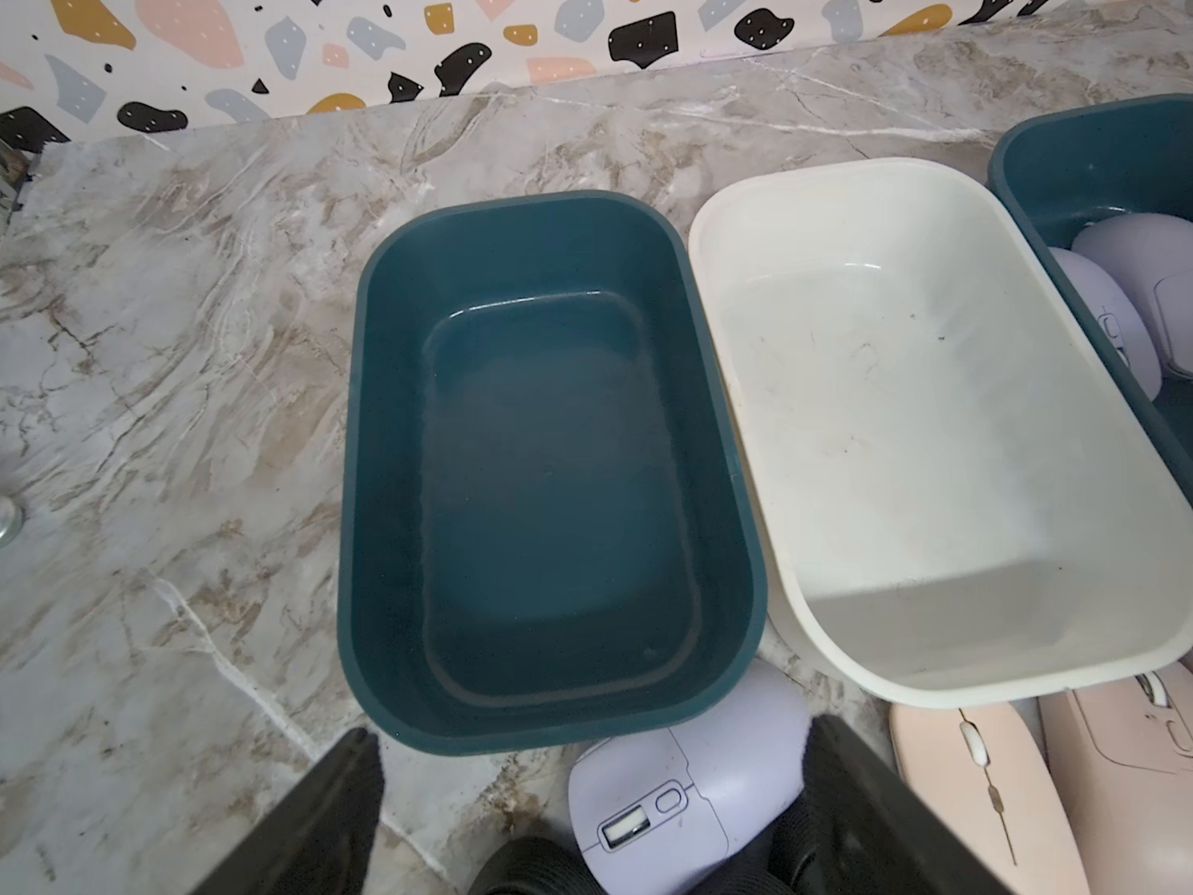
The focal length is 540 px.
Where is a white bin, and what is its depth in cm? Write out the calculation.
Position in the image: (995, 560)
Opposite edges: (894, 159), (1014, 697)
Apparent size = √((1014 − 894)² + (697 − 159)²) = 551 px
True size ≈ 24.4 cm
Distance = focal length × true size ÷ apparent size = 540 × 24.4 ÷ 551 = 23.9 cm
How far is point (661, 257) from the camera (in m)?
0.280
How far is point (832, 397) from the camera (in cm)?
30.2
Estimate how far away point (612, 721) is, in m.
0.183
